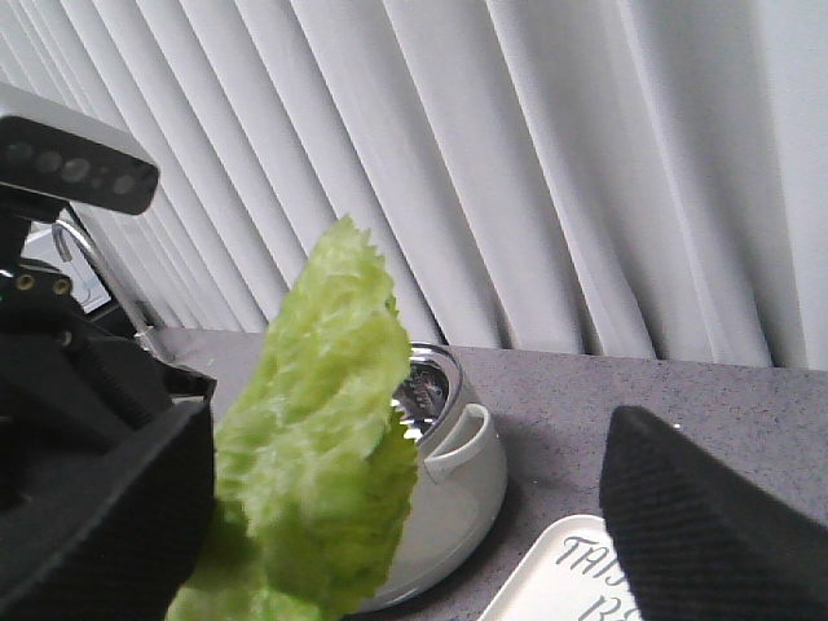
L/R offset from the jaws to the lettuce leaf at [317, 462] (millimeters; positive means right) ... -20
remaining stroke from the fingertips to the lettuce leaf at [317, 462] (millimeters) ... 11
